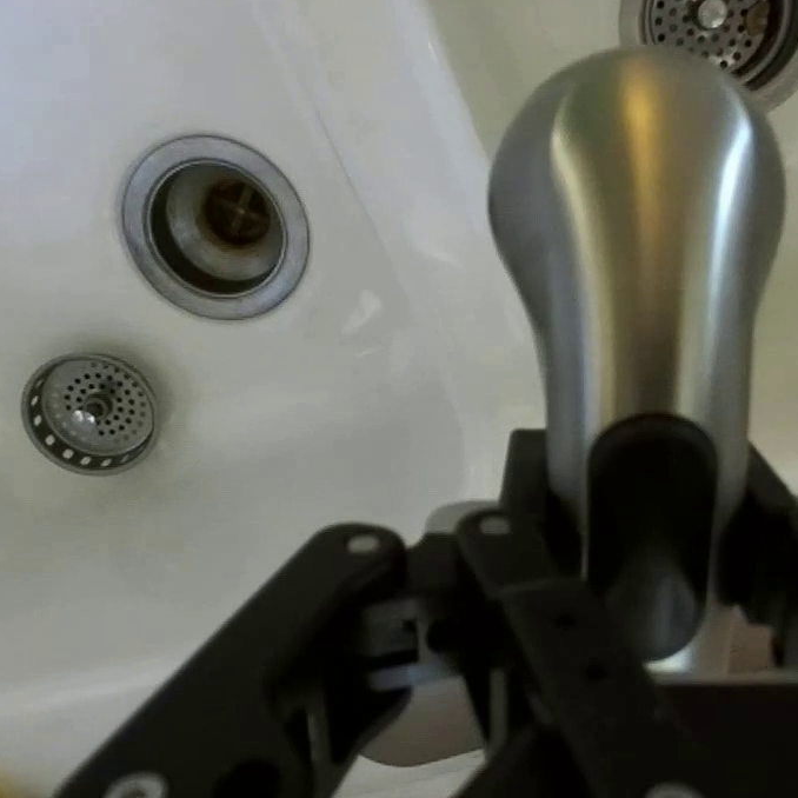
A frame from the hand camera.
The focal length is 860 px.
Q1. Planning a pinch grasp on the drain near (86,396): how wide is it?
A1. Roughly 8.7 centimetres

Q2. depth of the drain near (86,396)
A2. Roughly 55.6 centimetres

